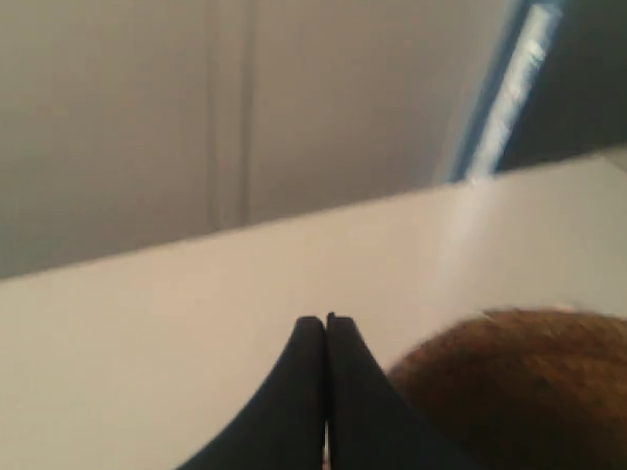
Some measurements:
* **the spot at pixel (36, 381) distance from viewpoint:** 51.1 cm.
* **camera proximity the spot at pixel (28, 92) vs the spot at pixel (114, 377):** The spot at pixel (114, 377).
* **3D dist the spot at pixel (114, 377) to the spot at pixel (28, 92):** 34.6 cm.
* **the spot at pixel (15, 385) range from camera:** 50.6 cm.
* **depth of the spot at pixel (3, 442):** 45.9 cm.
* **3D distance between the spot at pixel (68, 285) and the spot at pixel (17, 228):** 14.9 cm.
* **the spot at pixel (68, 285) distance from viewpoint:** 62.0 cm.
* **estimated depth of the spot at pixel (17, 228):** 69.9 cm.
